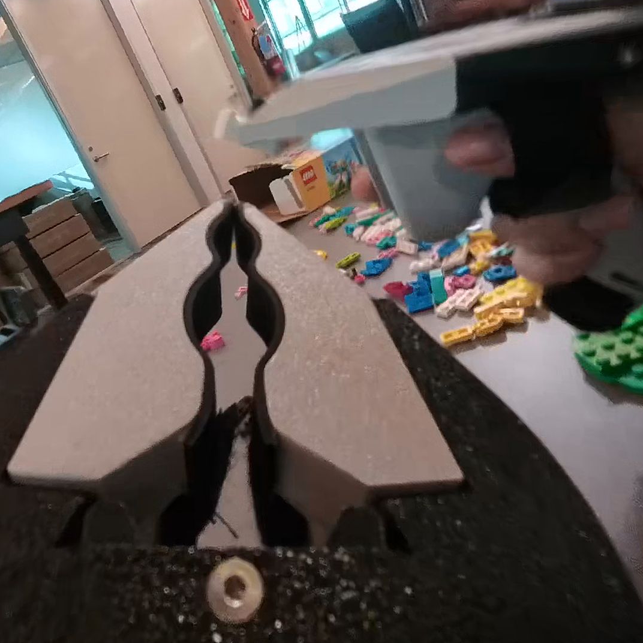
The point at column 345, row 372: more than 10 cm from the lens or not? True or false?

False

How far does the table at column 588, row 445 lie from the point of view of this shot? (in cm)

21.1

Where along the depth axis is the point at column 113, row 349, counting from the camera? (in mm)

79

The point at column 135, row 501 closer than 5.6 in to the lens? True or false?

True

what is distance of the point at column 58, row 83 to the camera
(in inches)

138.7

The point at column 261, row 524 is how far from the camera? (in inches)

8.8

